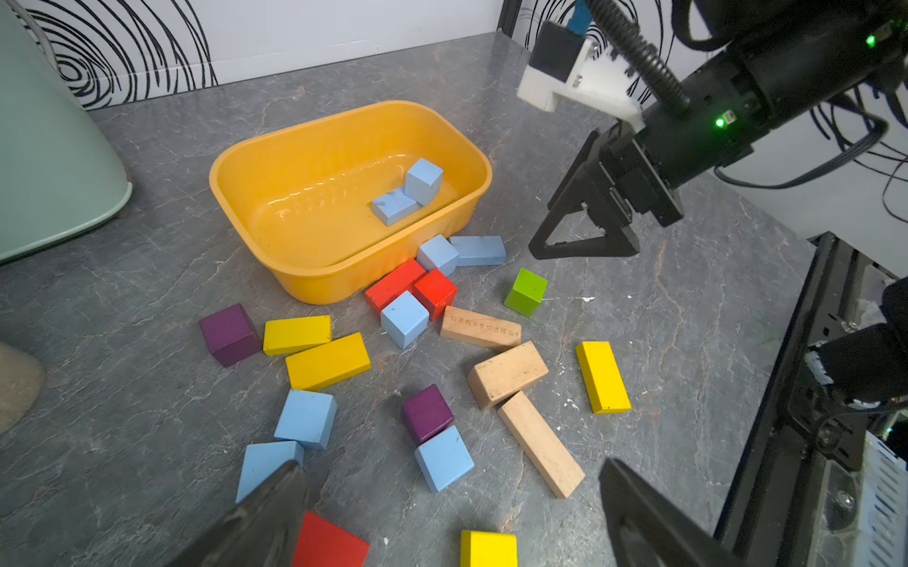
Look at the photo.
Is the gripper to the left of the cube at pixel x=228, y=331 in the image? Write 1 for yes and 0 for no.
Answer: 0
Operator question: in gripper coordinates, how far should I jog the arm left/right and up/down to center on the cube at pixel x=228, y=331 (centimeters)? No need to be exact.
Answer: Shift 17 cm left and 5 cm down.
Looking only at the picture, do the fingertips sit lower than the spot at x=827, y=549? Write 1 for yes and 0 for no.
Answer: 0.
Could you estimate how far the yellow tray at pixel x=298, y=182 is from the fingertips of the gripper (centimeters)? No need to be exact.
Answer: Looks like 34 cm.
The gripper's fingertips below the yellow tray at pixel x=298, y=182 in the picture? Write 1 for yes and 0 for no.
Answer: 1.
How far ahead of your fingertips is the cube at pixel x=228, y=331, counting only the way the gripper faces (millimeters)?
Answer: 134 mm along the approach axis.
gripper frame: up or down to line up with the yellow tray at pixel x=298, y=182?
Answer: Shift up.
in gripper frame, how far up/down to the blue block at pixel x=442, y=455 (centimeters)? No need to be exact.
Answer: Shift 11 cm down.
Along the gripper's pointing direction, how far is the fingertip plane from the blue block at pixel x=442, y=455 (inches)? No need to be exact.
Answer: About 3 in along the axis.
